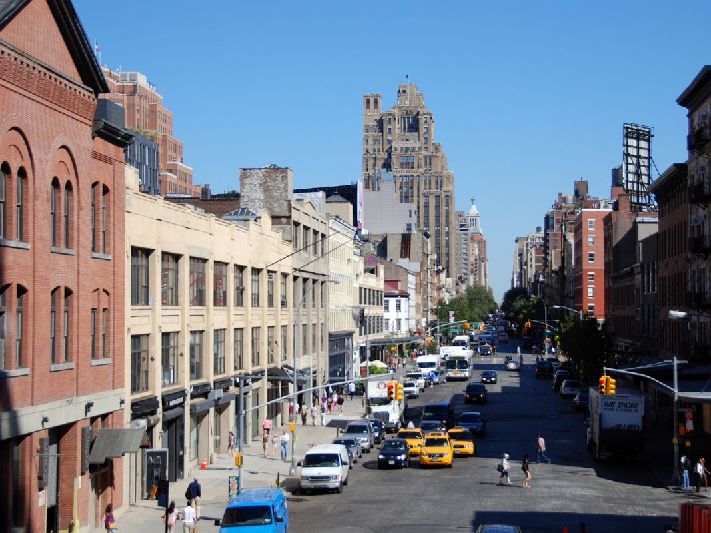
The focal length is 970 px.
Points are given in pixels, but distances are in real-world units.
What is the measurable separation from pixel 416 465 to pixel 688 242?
27.5 m

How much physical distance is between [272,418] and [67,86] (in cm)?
3599

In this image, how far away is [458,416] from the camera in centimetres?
6852

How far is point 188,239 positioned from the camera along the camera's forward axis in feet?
150

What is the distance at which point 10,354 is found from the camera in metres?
27.3

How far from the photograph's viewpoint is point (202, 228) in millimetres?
47653

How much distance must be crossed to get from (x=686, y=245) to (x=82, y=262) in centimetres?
4721

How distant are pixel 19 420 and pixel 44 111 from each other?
943cm

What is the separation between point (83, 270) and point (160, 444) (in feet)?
37.1

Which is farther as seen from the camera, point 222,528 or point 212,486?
point 212,486

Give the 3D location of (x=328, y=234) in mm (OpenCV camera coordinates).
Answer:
(-2225, -2632, 79106)

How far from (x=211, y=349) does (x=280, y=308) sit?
15821 mm

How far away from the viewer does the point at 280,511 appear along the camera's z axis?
2957 cm

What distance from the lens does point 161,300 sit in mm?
42323

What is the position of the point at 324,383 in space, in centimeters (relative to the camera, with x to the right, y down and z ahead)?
(-245, 934, 7761)

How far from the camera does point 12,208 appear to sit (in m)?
27.8

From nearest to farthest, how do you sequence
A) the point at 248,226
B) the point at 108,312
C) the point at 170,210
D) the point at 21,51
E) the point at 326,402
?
1. the point at 21,51
2. the point at 108,312
3. the point at 170,210
4. the point at 248,226
5. the point at 326,402

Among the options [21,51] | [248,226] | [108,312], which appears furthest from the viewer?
[248,226]

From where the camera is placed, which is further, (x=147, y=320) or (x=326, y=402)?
(x=326, y=402)

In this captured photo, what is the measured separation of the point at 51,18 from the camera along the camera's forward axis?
101 feet

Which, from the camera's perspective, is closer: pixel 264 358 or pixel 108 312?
pixel 108 312

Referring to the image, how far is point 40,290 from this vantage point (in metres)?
29.3

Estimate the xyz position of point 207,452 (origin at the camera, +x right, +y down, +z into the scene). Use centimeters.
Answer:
(-736, 924, 4843)
